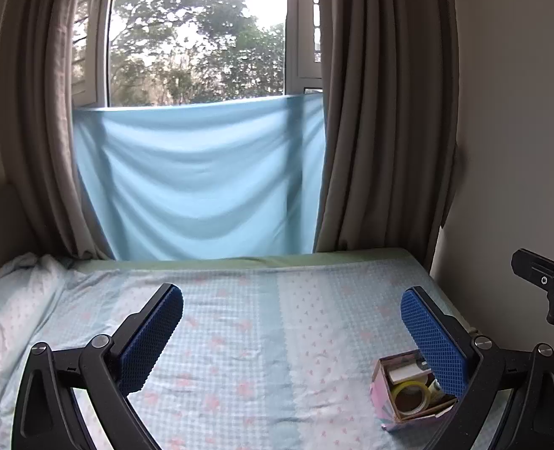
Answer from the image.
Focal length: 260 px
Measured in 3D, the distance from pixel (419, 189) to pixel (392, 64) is 20.6in.
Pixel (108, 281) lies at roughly 34.5in from the camera.
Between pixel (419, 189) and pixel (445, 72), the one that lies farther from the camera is pixel (419, 189).
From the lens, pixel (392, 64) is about 29.1in away.
